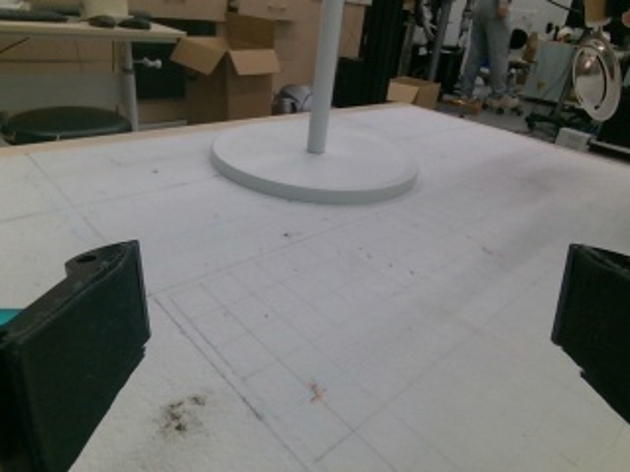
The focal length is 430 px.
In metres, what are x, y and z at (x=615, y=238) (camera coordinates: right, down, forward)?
(0.257, 0.003, 0.368)

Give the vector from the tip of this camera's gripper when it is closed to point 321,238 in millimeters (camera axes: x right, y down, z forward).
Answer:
(-3, -5, 195)

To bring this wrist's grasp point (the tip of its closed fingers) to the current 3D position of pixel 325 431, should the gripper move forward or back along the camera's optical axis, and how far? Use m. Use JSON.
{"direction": "forward", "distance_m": 0.056}

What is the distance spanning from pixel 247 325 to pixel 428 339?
0.10 metres

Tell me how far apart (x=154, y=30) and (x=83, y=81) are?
1.548ft

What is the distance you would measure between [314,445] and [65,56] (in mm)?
2382

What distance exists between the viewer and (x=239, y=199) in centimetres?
35.1

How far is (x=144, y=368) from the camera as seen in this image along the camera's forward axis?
0.610 ft

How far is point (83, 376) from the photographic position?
71 millimetres

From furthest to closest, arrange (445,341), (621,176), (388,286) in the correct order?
(621,176)
(388,286)
(445,341)

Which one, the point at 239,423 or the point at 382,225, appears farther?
the point at 382,225

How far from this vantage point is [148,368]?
187mm

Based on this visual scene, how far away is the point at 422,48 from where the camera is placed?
11.214 ft

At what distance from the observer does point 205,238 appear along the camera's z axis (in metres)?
0.29

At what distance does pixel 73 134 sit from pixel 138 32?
0.61 meters

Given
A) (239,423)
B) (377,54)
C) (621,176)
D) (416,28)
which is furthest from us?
(416,28)

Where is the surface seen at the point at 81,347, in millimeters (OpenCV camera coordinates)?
(-39, 19, 71)

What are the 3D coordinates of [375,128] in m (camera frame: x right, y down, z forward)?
(0.085, -0.152, 0.608)

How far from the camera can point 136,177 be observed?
0.36 m

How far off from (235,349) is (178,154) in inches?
11.08

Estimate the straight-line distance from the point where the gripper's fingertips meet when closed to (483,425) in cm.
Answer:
11.8

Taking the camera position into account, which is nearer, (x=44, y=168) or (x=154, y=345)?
(x=154, y=345)

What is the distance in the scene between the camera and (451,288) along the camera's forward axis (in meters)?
0.27

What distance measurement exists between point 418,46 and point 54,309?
3.77 metres

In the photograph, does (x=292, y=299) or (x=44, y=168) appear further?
(x=44, y=168)

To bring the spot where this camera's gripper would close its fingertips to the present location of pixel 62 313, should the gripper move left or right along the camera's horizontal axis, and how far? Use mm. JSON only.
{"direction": "left", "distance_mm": 47}

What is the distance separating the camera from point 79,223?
0.29 m
